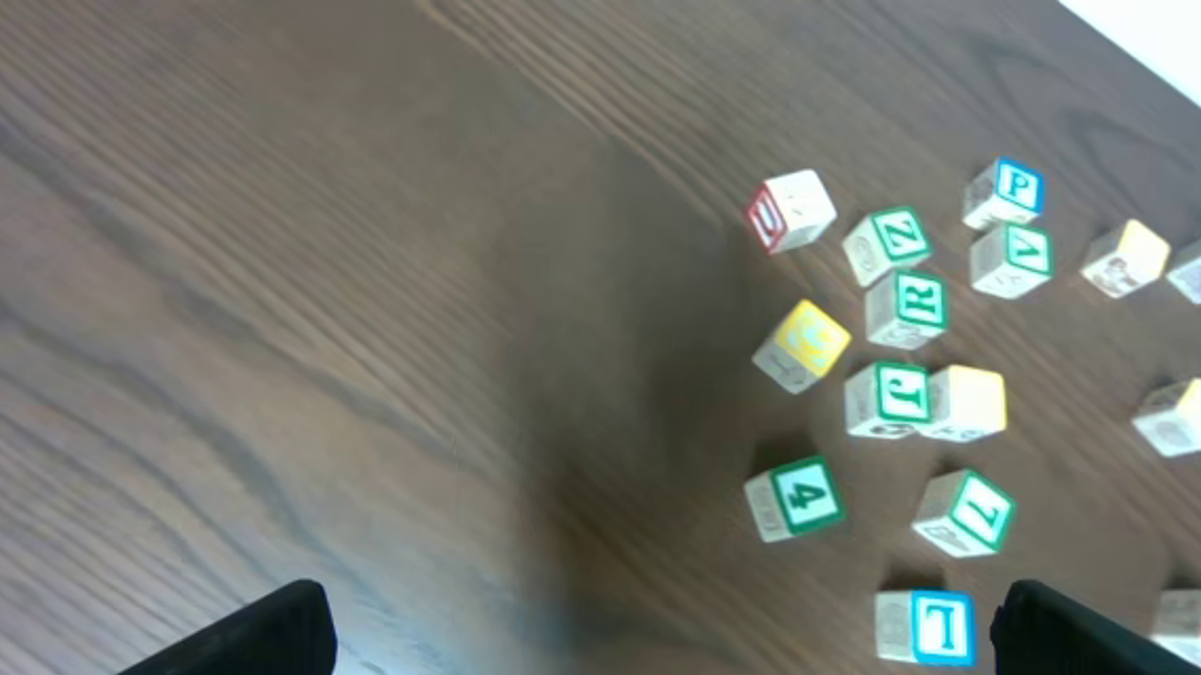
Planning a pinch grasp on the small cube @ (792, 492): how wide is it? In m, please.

approx. 0.040m

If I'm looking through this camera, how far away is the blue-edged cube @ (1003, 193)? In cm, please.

approx. 39.2cm

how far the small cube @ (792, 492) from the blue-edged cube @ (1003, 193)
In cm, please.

approx. 22.7cm

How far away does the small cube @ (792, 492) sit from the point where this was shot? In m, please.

approx. 0.305m

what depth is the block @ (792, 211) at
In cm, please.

approx. 35.0cm

